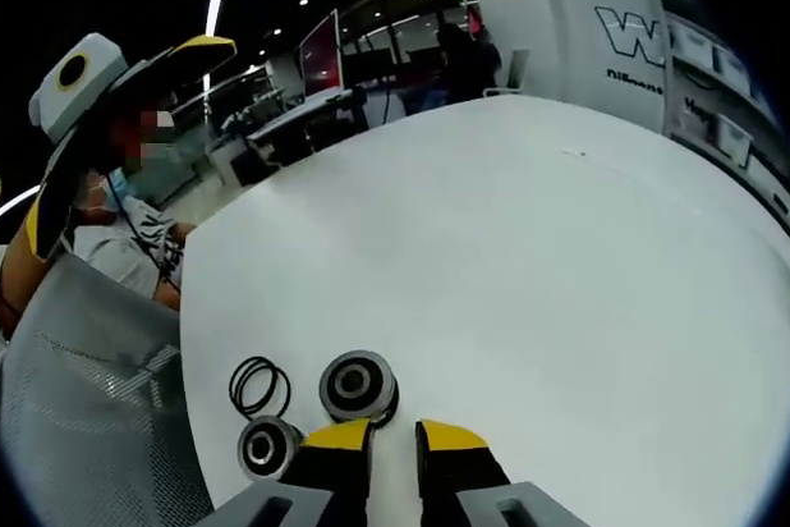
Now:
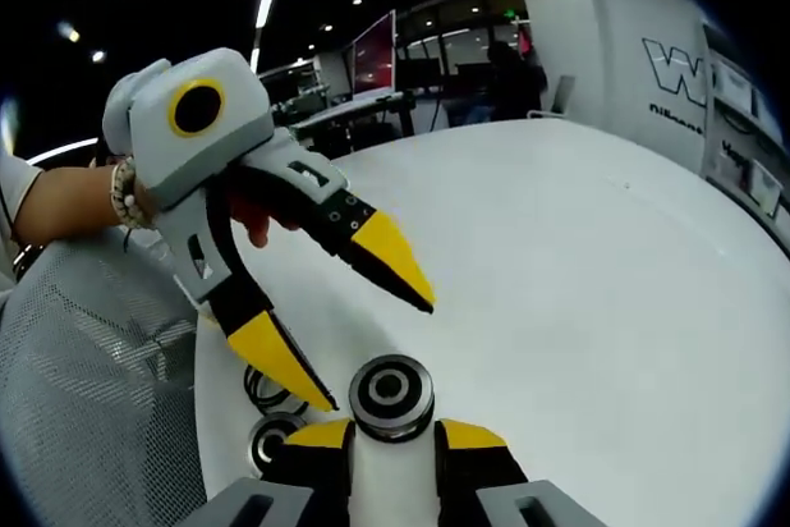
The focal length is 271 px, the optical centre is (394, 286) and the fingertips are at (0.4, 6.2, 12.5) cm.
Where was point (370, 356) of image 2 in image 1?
[336, 354]
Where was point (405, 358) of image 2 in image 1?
[366, 353]
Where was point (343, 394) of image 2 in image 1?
[315, 392]
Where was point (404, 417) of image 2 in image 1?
[369, 408]
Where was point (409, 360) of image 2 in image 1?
[372, 354]
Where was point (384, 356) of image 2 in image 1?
[348, 353]
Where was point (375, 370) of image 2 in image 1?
[339, 367]
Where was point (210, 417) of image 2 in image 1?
[204, 430]
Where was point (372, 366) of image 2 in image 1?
[337, 363]
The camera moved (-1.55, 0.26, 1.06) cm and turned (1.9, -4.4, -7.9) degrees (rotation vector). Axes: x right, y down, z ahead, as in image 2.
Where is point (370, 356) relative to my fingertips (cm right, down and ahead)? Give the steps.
Same point in image 1: (336, 354)
Lens distortion: small
Corrected for the turn = (336, 354) rotated by (-1.9, 4.4, 7.9) degrees = (348, 355)
Parallax in x = 348 - 370 = -22 px
Pixels from centre = 348 - 394 = -46 px
Depth = (focal length * move right - pixels from centre * move ahead) / parallax = (271 * (-1.55) - (-46) * 1.06) / (-22) = (-420.05 - (-48.76)) / (-22) = -371.29 / (-22) = 16.9 cm
Right of the camera ≈ -1.6 cm
Down from the camera ≈ 4.5 cm
Offset = (right, down, depth) - fingertips = (-1.6, 4.5, 16.9) - (0.4, 6.2, 12.5) = (-2.0, -1.7, 4.4) cm
Between the fingers? no
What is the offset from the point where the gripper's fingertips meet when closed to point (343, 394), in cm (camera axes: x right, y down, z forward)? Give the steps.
Same point in image 1: (315, 392)
Lens distortion: too large to triangulate
Depth by eye ≈ 14.4 cm
Right of the camera ≈ -2.9 cm
Down from the camera ≈ 6.2 cm
Offset = (right, down, depth) - fingertips = (-2.9, 6.2, 14.4) - (0.4, 6.2, 12.5) = (-3.3, 0.0, 1.9) cm
Between the fingers? no
